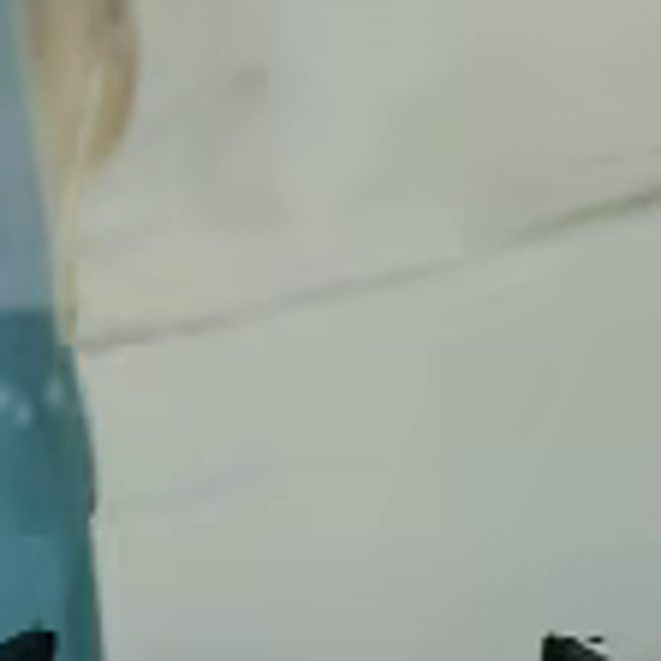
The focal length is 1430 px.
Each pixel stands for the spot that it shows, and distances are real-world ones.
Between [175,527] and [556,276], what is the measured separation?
0.304ft

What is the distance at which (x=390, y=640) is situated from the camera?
0.321 m

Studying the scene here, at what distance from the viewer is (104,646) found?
0.282 meters

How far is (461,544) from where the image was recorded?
1.041ft

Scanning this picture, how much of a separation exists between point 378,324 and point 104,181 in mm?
66

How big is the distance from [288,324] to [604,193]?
0.072 meters

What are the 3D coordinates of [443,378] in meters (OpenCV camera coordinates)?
(0.023, 0.010, 0.293)

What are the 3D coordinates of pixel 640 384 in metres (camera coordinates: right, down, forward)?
(0.069, 0.012, 0.322)

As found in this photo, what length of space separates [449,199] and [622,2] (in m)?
0.048

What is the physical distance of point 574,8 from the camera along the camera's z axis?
10.59 inches

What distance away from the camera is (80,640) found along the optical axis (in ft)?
0.914

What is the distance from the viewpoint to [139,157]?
0.787 feet

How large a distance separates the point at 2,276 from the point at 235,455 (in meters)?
0.062

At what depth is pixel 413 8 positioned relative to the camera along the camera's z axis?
25.3cm

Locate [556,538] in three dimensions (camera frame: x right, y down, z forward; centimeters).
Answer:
(5.3, 4.9, 33.2)

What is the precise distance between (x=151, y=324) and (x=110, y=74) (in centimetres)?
4.6

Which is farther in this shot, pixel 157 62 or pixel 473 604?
pixel 473 604

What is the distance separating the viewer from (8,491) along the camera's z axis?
10.05 inches

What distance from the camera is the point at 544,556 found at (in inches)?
13.10

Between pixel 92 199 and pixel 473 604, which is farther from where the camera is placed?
pixel 473 604
